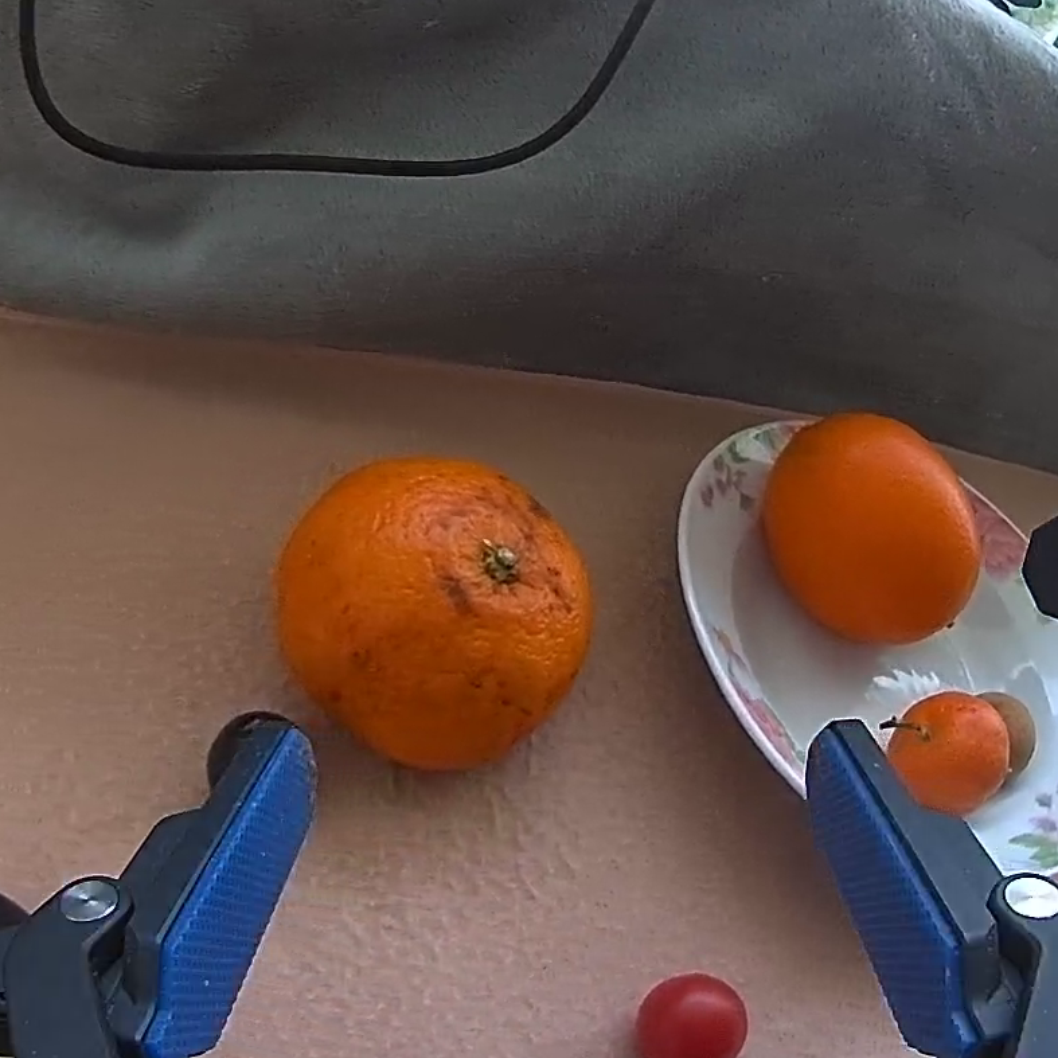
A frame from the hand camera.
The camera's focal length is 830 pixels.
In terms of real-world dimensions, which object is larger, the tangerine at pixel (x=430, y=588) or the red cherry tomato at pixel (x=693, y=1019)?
tangerine
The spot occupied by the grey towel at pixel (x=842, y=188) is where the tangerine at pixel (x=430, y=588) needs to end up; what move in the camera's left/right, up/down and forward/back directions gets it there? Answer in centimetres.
11.0 to the right / 11.3 up / 6.4 forward
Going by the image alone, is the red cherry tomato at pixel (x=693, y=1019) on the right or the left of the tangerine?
right
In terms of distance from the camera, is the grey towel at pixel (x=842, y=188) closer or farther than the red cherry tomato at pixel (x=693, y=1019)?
farther
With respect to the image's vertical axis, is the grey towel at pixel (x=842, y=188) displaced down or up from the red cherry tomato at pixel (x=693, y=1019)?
up
